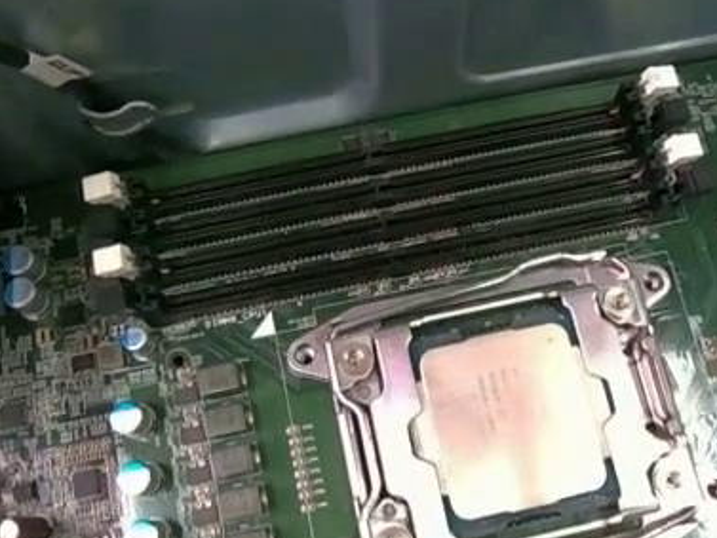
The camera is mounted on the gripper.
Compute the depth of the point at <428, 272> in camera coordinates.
roughly 20.1 cm

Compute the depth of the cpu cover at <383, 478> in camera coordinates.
roughly 18.1 cm

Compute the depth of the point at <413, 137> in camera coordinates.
roughly 21.0 cm

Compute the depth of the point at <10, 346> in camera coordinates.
roughly 20.1 cm

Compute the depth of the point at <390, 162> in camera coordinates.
roughly 20.7 cm

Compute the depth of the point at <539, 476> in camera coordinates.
roughly 17.4 cm

